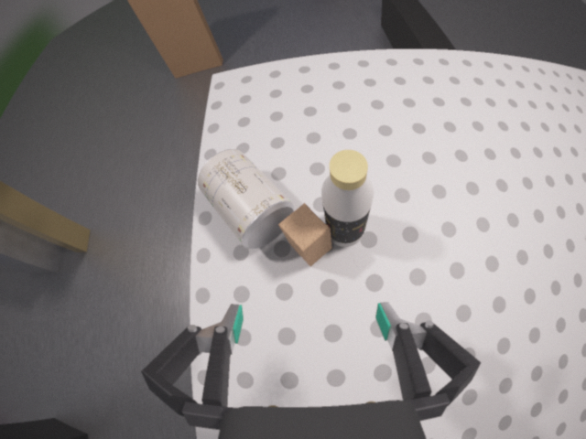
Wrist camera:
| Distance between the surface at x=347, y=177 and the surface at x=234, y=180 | 6 in |
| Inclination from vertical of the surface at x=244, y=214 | 70° |
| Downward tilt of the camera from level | 67° |
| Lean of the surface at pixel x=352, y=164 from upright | 90° |
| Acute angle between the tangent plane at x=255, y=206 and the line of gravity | 89° |
